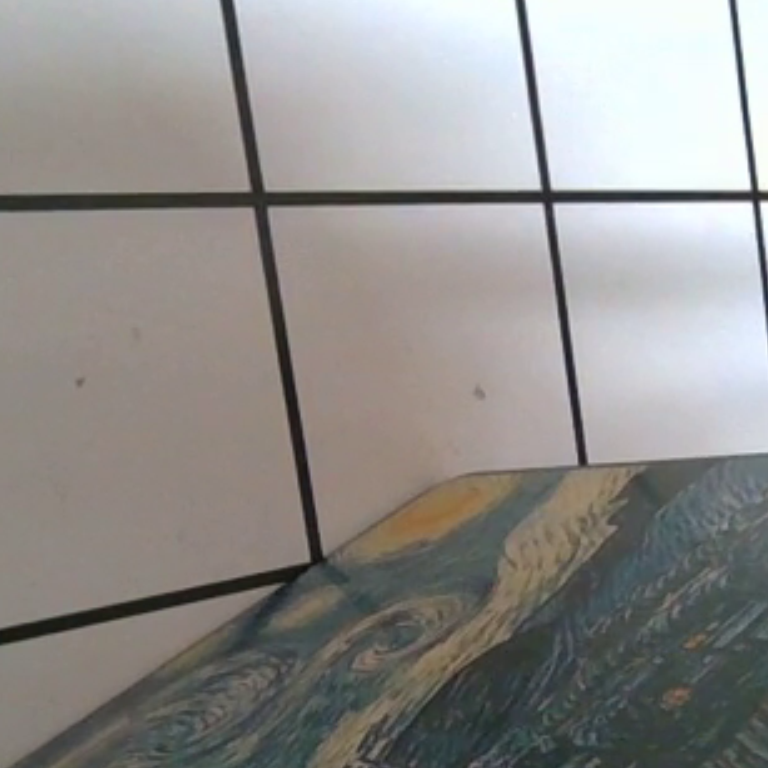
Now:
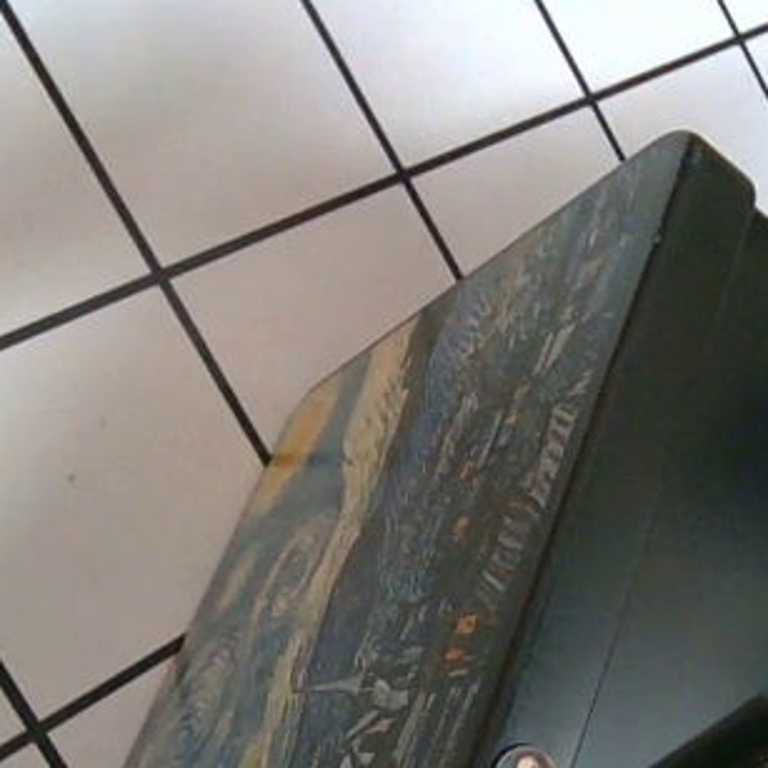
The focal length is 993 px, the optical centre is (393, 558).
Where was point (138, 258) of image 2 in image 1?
[244, 177]
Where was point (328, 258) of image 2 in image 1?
[440, 253]
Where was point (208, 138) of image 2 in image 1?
[363, 75]
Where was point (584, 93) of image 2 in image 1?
[750, 188]
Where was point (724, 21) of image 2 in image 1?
out of view
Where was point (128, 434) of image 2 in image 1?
[160, 357]
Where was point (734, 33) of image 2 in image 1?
out of view
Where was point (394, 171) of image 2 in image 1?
[538, 189]
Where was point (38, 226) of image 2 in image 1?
[146, 92]
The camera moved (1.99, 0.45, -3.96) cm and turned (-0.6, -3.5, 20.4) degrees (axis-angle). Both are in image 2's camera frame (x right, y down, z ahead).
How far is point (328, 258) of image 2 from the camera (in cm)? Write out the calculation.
In image 1: (440, 253)
Lens distortion: small
Without the rotation = (440, 253) rotated by (0.6, 3.5, -20.4) degrees = (388, 233)
Shift in x = 388 - 328 = 60 px
Pixels from centre = 388 - 393 = -5 px
Depth = (focal length * move right - pixels from centre * move ahead) / shift = (993 * 1.99 - (-5) * (-3.96)) / 60 = (1976.07 - 19.8) / 60 = 1956.27 / 60 = 32.6 cm
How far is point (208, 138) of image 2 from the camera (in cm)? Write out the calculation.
In image 1: (363, 75)
Lens distortion: small
Without the rotation = (363, 75) rotated by (0.6, 3.5, -20.4) degrees = (254, 95)
Shift in x = 254 - 208 = 46 px
Pixels from centre = 254 - 393 = -139 px
Depth = (focal length * move right - pixels from centre * move ahead) / shift = (993 * 1.99 - (-139) * (-3.96)) / 46 = (1976.07 - 550.44) / 46 = 1425.63 / 46 = 31.0 cm
